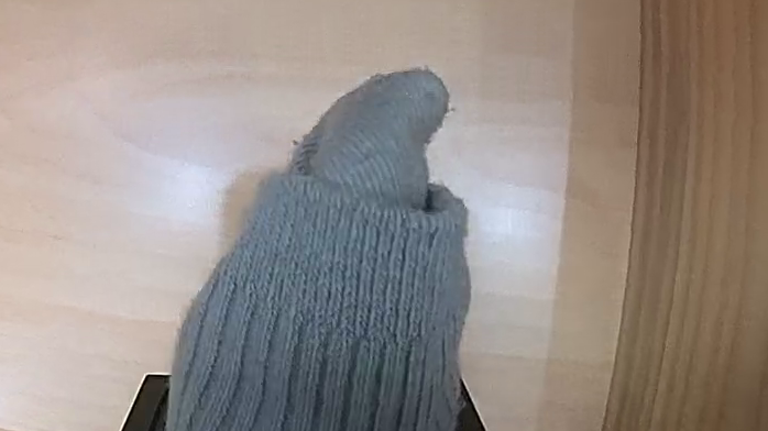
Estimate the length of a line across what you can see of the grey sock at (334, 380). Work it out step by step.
True span ~ 4.1 cm
Endpoints: (175, 355), (458, 400)
Span in pixels = sqrt((458 - 175)**2 + (400 - 355)**2) = 287 px
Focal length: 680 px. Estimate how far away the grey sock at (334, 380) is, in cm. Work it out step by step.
Depth = focal length * true span / span in pixels = 680 * 4.1 / 287 = 9.7 cm
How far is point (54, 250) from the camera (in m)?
0.169
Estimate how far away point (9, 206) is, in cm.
17.0
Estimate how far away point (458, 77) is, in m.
0.170
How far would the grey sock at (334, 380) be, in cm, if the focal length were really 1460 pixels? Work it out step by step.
Depth = focal length * true span / span in pixels = 1460 * 4.1 / 287 = 20.9 cm
